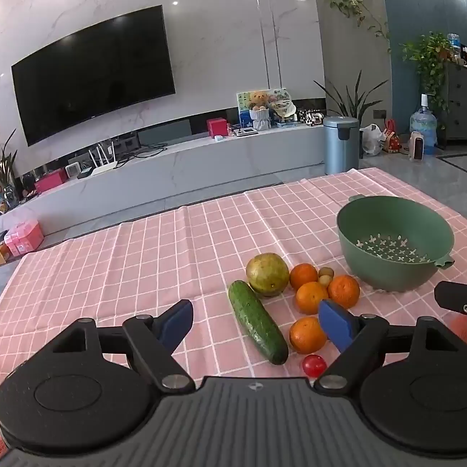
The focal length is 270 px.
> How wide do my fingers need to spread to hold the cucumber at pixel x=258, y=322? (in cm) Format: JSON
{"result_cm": 3.8}
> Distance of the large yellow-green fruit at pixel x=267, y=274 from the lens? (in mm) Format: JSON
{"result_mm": 365}
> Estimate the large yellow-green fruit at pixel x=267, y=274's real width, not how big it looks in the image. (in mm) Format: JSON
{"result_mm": 59}
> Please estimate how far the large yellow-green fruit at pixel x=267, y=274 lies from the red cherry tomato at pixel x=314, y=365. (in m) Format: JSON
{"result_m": 0.140}
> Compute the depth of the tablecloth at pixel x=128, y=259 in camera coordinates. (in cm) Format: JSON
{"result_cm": 52.5}
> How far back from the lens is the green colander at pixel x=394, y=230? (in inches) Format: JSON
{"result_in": 18.1}
